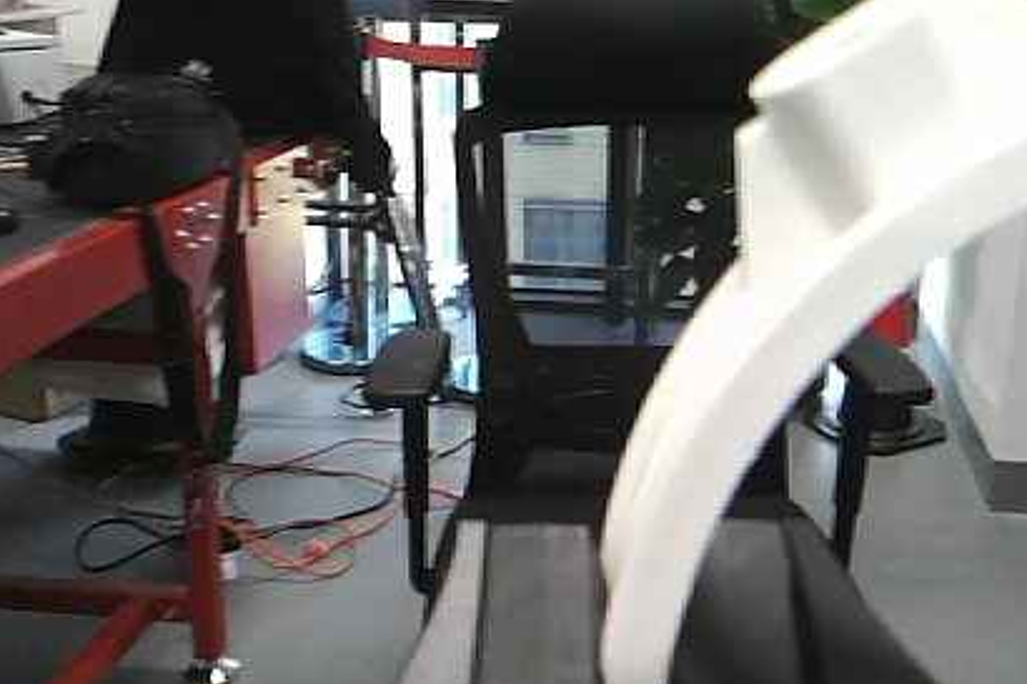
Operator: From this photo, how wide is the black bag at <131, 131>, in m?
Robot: Something like 0.17 m.
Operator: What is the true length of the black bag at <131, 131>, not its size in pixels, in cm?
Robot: It's about 28 cm long.
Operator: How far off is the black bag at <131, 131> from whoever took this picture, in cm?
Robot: Maybe 160 cm.
